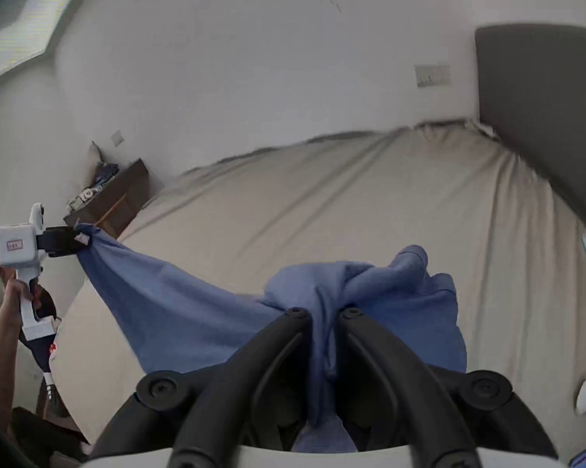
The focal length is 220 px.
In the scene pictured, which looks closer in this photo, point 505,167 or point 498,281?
point 498,281

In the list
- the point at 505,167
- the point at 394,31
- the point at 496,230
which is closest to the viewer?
the point at 496,230

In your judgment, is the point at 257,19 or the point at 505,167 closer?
the point at 505,167

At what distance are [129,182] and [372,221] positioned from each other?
1697mm

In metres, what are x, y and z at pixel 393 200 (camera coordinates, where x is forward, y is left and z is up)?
(0.569, -0.279, 0.090)

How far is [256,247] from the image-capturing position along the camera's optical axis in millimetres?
613

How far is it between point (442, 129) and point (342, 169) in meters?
0.582

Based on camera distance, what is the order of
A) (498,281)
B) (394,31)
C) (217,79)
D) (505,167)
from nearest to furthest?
(498,281), (505,167), (394,31), (217,79)

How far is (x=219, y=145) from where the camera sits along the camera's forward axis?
1.246 metres

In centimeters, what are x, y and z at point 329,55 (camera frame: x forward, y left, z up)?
(77.9, -14.3, 81.4)

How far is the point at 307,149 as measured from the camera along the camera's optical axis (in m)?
1.030

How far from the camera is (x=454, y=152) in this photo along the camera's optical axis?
63.6cm

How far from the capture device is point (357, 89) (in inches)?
34.08

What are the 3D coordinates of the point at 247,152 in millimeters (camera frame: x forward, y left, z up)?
(1244, 280, 476)

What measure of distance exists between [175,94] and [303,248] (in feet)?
4.077

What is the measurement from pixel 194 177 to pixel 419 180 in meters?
1.232

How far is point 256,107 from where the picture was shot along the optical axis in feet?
3.401

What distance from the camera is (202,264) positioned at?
2.072 ft

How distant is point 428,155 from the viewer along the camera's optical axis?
68.0cm

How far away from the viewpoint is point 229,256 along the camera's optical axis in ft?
2.040

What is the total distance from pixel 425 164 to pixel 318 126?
0.616m

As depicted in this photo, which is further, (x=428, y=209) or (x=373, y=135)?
(x=373, y=135)

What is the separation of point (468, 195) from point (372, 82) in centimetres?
71.7
